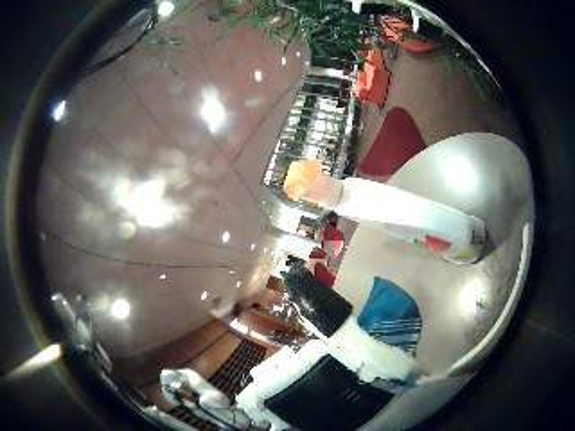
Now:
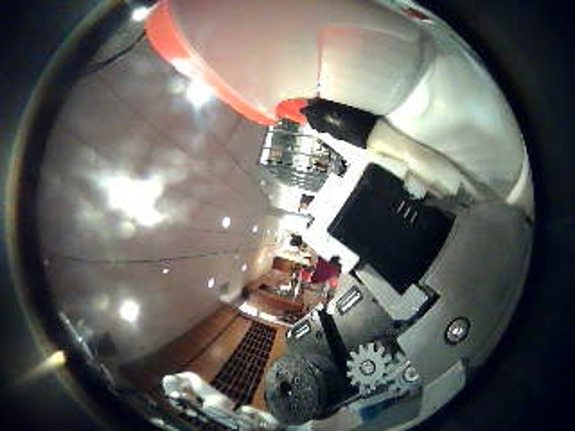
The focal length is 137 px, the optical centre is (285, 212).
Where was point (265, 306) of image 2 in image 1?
[255, 324]
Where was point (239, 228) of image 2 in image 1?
[237, 244]
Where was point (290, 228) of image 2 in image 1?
[287, 249]
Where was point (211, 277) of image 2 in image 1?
[204, 290]
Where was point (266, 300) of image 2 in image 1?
[258, 319]
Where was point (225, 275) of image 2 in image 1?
[219, 290]
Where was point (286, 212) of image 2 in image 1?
[284, 232]
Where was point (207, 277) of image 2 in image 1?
[201, 289]
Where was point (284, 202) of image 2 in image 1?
[284, 221]
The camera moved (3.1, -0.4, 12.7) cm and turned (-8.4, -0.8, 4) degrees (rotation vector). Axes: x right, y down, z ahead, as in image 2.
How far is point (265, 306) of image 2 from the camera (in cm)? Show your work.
Same point in image 1: (255, 324)
Lens distortion: too large to triangulate
Depth: about 489.4 cm
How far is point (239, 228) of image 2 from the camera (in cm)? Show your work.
Same point in image 1: (237, 244)
Lens distortion: small
Corrected for the turn = (237, 244) rotated by (8.4, 0.8, -4) degrees = (242, 226)
Shift in x = 242 - 239 = 3 px, too small to triangulate
Depth: about 413.0 cm
